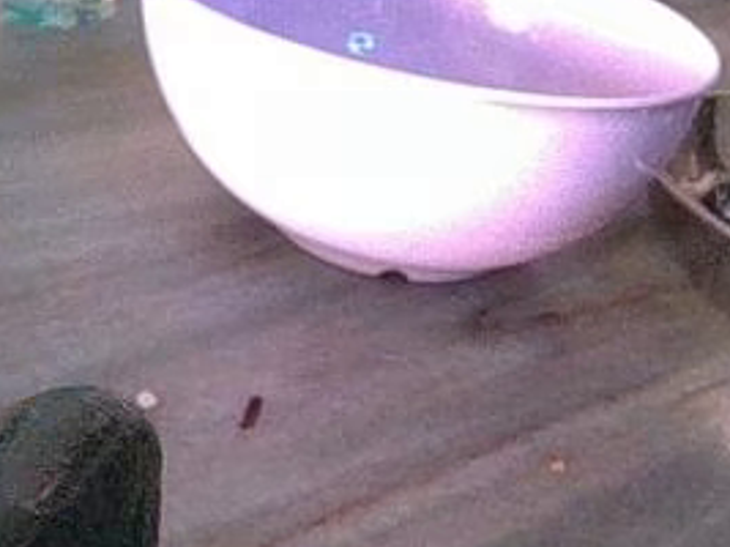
How far off is the spot at (x=72, y=190) from whoever took this picture? Report lengths in metres. No need to be exact.
0.31 m

is the spot at (x=559, y=42) closer than 0.6 m to the camera
Write 1 for yes and 0 for no.
1

What's the camera depth reading for the spot at (x=296, y=474)? Report lengths in metres. No need to be exact.
0.22 m

How far is the spot at (x=72, y=190) located from the spot at (x=572, y=395)? Report lengths in metres. No need to be exact.
0.14 m

Estimate depth: the spot at (x=482, y=291). Report lengths in metres. No need to be exact.
0.29 m

what's the real distance the spot at (x=239, y=474) to the spot at (x=550, y=488)
Report lengths in metres. No need to be exact.
0.06 m

